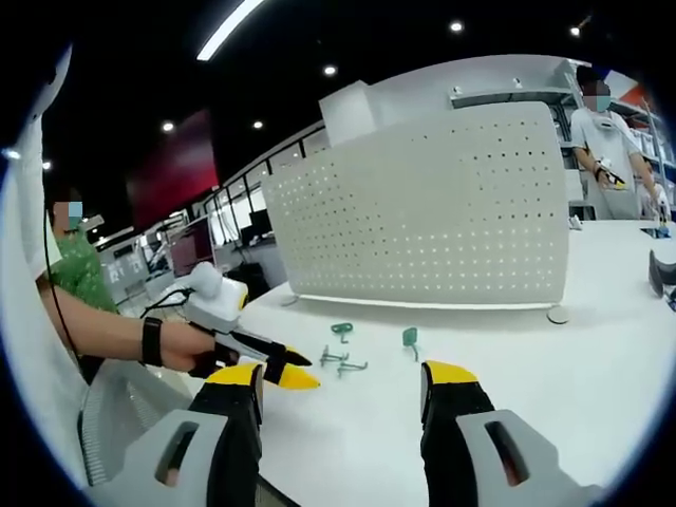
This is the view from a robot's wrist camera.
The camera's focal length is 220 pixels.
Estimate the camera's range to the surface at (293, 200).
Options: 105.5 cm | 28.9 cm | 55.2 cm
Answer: 55.2 cm
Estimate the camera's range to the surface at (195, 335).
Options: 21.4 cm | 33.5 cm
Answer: 21.4 cm
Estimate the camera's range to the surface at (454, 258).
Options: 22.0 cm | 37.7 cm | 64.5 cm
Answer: 37.7 cm
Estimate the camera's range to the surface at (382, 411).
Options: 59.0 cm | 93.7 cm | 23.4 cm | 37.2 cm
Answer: 23.4 cm
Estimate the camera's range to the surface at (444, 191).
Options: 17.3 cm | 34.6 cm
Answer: 34.6 cm
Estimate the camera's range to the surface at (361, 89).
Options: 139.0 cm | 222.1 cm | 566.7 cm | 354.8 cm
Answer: 222.1 cm
